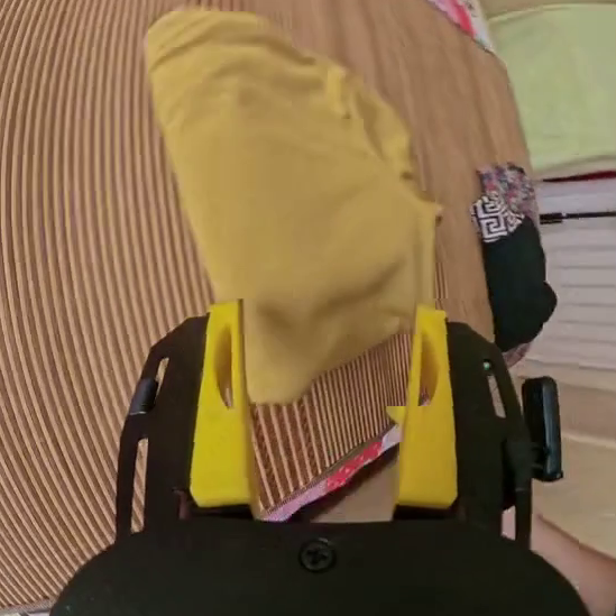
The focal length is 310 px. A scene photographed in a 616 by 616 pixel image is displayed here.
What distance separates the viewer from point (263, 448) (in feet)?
1.059

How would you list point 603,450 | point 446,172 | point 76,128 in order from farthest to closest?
point 603,450 > point 446,172 > point 76,128

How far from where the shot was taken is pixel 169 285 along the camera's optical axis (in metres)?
0.265

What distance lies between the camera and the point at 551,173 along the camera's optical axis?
145.5 centimetres

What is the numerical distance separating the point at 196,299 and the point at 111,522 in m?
0.231

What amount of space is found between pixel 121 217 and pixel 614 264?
8.188ft

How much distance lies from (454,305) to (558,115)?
1.700 metres

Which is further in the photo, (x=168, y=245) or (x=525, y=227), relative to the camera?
(x=525, y=227)

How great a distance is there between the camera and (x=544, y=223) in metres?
1.774

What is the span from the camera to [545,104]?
123.8 cm

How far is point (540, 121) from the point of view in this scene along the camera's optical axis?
4.270ft

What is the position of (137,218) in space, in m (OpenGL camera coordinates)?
(-0.147, 0.076, -0.244)

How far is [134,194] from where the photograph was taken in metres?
0.240

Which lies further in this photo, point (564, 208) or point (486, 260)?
point (564, 208)

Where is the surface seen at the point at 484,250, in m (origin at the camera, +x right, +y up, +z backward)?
(0.366, 0.121, -0.587)

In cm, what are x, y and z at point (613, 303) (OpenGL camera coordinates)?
(205.9, 3.5, -150.5)

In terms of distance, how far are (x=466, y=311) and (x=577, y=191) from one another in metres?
1.907

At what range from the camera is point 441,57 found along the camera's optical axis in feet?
1.738

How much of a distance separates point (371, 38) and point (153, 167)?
16.83 inches

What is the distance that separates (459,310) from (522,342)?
25.3 cm

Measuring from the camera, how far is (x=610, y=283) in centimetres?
149.4

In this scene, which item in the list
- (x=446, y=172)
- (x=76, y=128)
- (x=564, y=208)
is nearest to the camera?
(x=76, y=128)

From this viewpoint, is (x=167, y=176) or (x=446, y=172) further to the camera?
(x=446, y=172)
